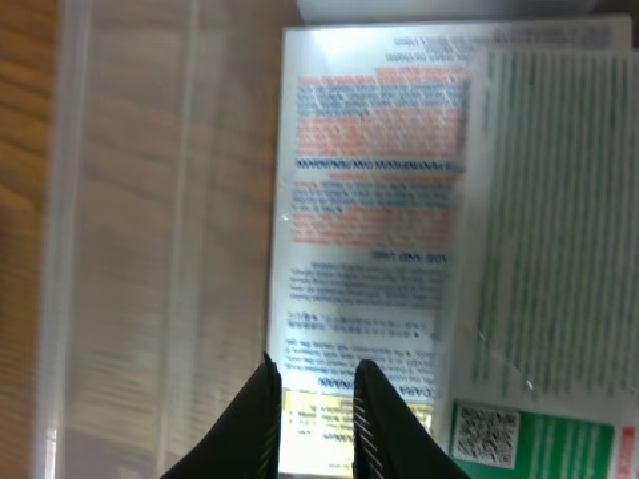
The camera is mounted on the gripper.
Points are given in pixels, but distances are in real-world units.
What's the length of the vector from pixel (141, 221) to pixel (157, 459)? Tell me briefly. I get 9.7 cm.
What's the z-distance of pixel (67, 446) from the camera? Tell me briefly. The camera is 17.9 cm from pixel (67, 446).
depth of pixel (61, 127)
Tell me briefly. That's 18.0 cm.
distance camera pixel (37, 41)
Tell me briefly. 18.2 cm or so.
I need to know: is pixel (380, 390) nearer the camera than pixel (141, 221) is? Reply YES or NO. YES
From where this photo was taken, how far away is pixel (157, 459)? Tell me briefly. I'd estimate 17.4 cm.
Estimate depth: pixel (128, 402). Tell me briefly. About 17.5 cm from the camera.
